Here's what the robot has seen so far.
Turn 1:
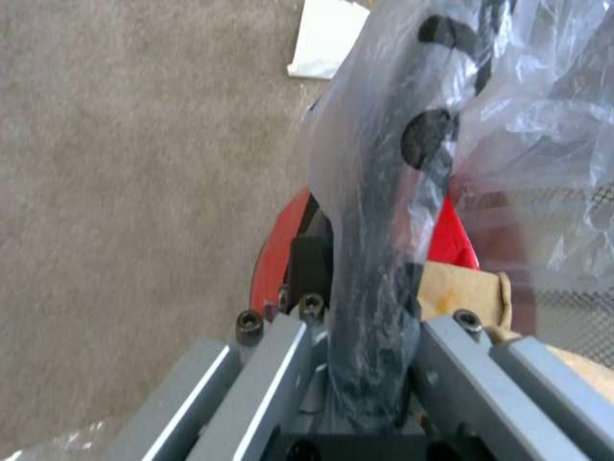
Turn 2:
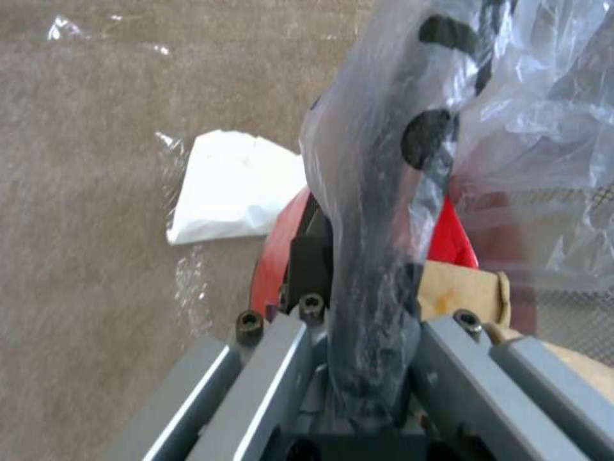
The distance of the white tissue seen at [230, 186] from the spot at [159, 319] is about 16.1 centimetres.
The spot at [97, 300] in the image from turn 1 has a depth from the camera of 39.9 centimetres.
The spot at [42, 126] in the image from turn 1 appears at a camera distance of 41.7 centimetres.
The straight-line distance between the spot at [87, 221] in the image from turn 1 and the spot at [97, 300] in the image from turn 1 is 8.2 centimetres.
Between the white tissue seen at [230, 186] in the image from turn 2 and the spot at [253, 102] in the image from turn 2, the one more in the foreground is the white tissue seen at [230, 186] in the image from turn 2.
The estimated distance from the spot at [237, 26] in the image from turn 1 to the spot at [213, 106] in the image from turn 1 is 12.1 centimetres.
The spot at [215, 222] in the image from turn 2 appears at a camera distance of 41.5 centimetres.
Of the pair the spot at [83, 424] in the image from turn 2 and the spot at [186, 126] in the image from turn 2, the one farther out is the spot at [186, 126] in the image from turn 2.
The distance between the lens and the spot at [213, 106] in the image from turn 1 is 49.1 centimetres.
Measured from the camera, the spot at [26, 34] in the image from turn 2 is 42.2 centimetres away.
